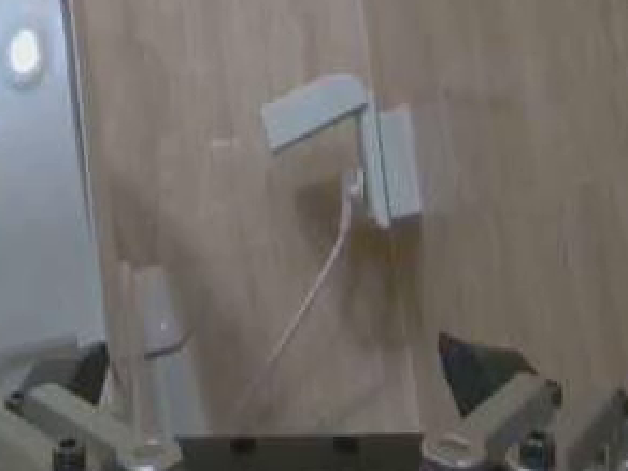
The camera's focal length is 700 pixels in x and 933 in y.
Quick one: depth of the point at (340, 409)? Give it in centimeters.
about 86.4 cm
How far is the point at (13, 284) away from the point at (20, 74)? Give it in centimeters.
about 11.4 cm
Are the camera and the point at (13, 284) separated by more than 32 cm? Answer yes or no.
yes
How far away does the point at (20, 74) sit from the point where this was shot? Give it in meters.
about 0.487 m
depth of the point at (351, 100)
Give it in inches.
about 29.2 in
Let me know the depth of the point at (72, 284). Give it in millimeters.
about 479 mm
